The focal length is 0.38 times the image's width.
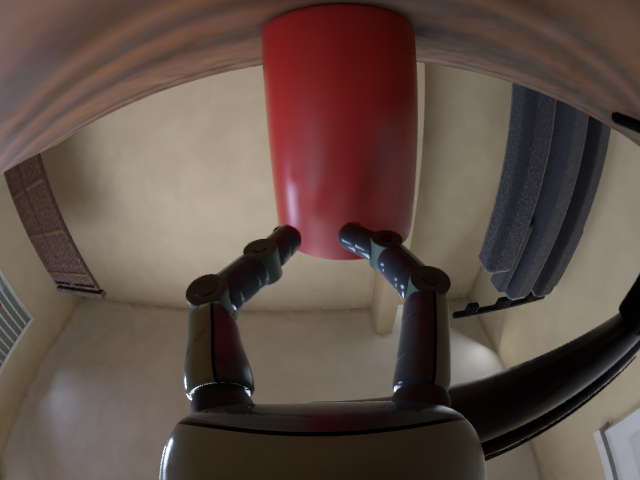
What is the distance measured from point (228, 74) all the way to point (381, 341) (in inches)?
108.79

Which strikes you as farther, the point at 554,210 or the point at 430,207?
the point at 430,207

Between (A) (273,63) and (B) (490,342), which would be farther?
(B) (490,342)

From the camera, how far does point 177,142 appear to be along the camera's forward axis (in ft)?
5.61

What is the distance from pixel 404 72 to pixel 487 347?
291.1 cm

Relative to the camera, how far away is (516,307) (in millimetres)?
1748

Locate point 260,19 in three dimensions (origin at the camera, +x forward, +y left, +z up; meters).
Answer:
(0.067, 0.023, 0.087)

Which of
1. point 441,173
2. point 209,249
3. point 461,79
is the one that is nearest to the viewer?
point 461,79

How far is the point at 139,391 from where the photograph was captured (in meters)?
1.77

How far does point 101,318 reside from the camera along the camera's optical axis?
8.399ft

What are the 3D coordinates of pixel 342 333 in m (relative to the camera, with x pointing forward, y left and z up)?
(2.470, -0.238, -0.988)

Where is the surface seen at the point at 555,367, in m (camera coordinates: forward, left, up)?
(0.130, -0.218, -0.118)

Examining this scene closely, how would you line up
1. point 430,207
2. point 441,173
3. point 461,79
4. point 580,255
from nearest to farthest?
point 580,255, point 461,79, point 441,173, point 430,207

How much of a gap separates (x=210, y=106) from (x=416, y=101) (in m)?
1.98

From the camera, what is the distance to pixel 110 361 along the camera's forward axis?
2.00m

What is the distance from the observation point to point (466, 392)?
143 millimetres

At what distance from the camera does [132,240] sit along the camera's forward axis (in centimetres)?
225.4

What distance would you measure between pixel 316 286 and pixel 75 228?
3.36m

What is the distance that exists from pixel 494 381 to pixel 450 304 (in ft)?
9.68

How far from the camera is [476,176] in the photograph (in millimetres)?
1857

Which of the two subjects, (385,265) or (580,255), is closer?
(385,265)

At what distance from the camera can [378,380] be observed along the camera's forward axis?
1.97m

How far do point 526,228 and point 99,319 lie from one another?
4809 mm
